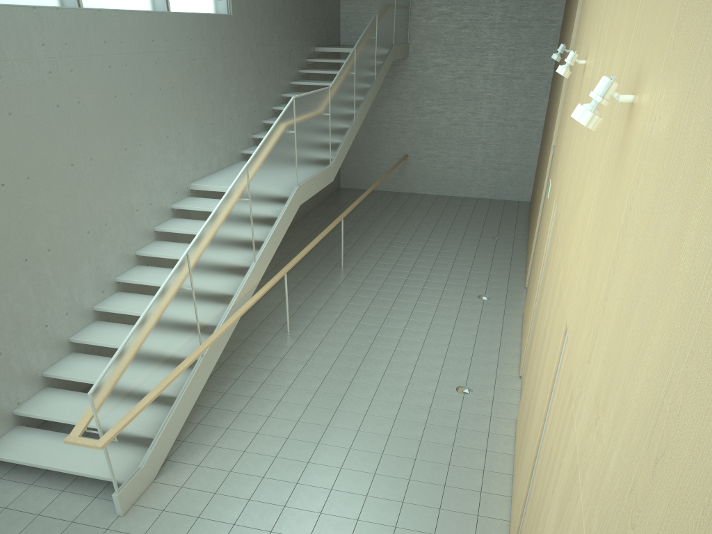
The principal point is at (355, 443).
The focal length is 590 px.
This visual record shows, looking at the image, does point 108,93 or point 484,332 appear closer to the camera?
point 108,93

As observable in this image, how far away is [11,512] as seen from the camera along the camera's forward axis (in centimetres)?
494

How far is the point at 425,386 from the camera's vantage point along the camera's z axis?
678cm

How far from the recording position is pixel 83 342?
618 centimetres

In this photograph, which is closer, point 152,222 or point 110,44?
point 110,44

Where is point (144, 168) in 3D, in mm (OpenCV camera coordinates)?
(-2513, -3267, 7011)

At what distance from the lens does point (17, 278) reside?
5.43 m

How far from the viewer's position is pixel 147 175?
7099 mm

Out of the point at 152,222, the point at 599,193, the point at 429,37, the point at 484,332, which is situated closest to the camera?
the point at 599,193

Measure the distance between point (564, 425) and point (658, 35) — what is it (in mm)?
1599

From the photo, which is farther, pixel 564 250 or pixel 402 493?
pixel 402 493

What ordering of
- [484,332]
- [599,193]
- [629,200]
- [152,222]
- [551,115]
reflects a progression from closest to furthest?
[629,200], [599,193], [152,222], [484,332], [551,115]

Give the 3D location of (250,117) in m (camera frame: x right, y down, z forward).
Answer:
(-1.69, -5.24, 9.50)

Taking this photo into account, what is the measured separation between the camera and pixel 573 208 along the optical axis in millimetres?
3878

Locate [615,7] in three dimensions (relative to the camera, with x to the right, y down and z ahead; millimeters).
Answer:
(1480, -2488, 3367)

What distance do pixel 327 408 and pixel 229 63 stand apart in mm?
5809

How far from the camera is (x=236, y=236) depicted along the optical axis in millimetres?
6214

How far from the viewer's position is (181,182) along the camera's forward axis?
7827 millimetres

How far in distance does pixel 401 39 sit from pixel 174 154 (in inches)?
288

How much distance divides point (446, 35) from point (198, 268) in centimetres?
1061

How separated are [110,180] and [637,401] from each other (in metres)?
6.61

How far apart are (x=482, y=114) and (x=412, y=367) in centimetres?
919

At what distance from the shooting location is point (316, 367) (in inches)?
280
